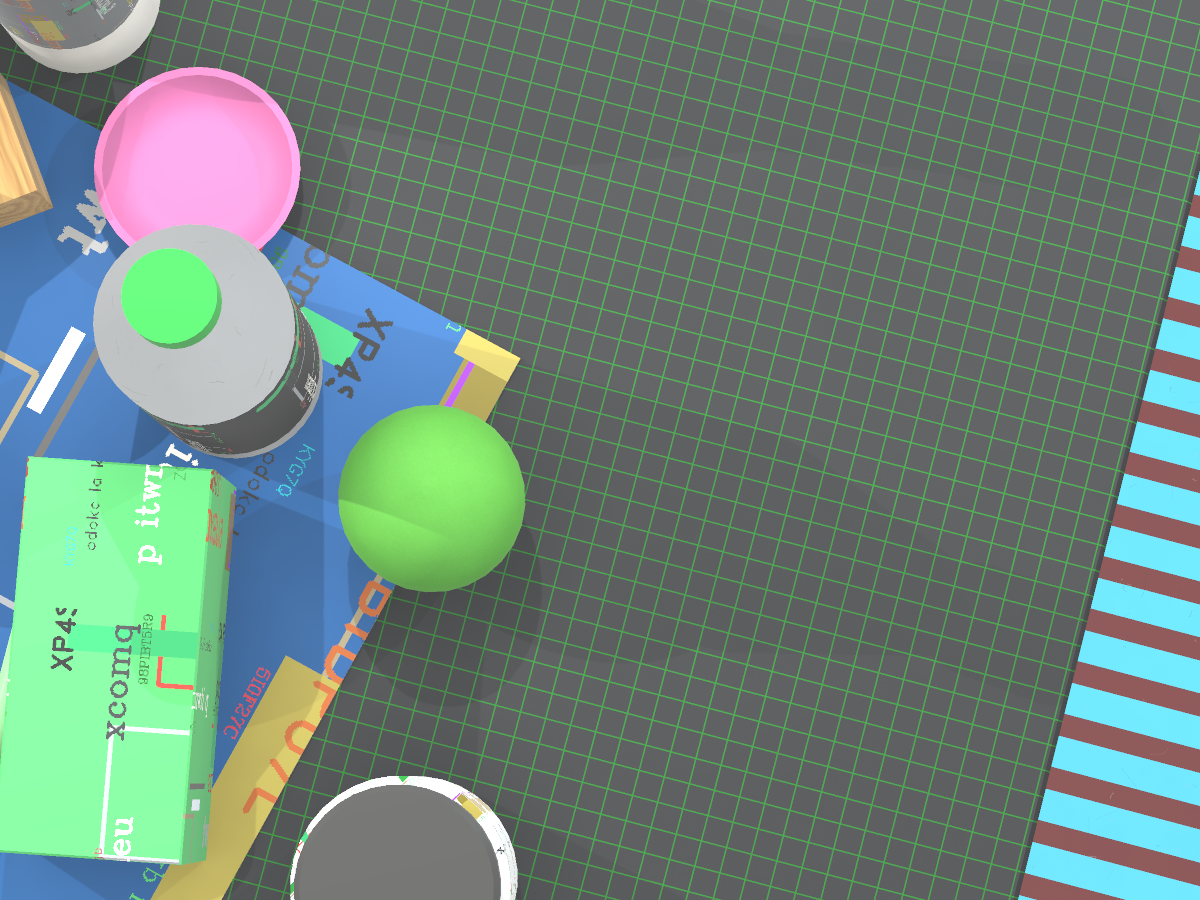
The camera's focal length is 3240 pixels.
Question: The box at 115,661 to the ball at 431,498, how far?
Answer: 122 mm or so.

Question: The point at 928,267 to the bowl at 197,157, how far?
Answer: 274 mm or so.

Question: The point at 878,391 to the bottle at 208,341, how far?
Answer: 280 mm or so.

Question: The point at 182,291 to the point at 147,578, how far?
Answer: 142 mm or so.

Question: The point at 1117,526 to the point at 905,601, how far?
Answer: 654 mm or so.

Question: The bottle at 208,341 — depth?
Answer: Its depth is about 1033 mm.

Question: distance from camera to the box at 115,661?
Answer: 1113 mm.

